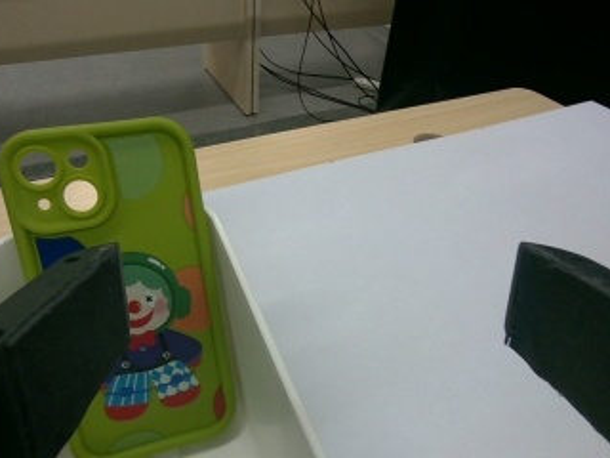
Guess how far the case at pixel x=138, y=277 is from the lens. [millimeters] 177 millimeters or so.
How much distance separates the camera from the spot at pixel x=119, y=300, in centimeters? About 8.6 centimeters from the camera.
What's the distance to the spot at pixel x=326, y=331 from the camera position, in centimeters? It's about 26.2 centimeters away.
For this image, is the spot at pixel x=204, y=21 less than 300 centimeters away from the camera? yes
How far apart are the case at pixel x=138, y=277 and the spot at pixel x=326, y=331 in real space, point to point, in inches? 5.1 inches or so.
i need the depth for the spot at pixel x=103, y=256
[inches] The camera is 3.2 inches from the spot at pixel x=103, y=256.
